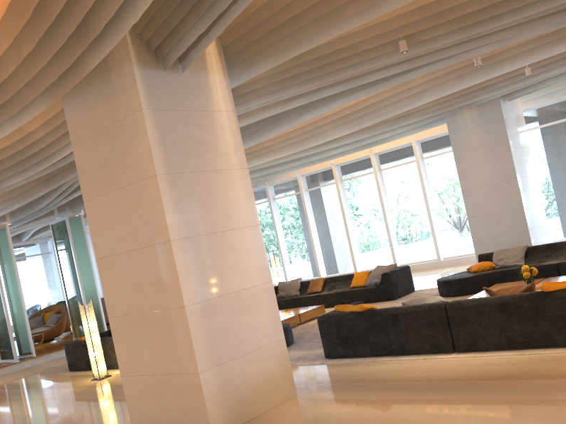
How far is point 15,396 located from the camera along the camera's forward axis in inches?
426

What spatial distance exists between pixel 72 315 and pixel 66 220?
8.37 ft

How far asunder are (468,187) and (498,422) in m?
9.50

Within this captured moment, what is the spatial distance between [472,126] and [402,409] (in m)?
9.20

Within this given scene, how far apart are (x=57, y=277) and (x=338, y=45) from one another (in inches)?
740

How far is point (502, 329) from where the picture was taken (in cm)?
654

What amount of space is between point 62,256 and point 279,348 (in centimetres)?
1142

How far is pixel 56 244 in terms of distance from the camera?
54.6ft

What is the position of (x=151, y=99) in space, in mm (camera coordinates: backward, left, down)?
(-5962, 1241, -1054)

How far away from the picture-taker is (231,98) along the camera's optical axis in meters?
6.81

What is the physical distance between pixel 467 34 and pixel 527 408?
432 centimetres

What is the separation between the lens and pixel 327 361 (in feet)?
26.2

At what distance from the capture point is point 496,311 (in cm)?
656

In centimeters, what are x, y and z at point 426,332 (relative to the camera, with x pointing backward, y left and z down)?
(-711, -164, 138)

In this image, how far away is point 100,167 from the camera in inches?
251

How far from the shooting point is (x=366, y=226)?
18455mm

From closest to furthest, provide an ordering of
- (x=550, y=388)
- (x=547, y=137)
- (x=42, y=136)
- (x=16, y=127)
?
1. (x=550, y=388)
2. (x=16, y=127)
3. (x=42, y=136)
4. (x=547, y=137)

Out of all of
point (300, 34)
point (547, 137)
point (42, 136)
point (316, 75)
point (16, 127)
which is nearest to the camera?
point (300, 34)

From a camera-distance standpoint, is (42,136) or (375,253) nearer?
(42,136)

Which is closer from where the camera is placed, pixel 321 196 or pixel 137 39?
pixel 137 39

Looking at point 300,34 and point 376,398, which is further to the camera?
point 300,34

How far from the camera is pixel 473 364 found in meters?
6.36

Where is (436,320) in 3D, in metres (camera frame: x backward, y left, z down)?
(-7.01, -1.74, 1.22)
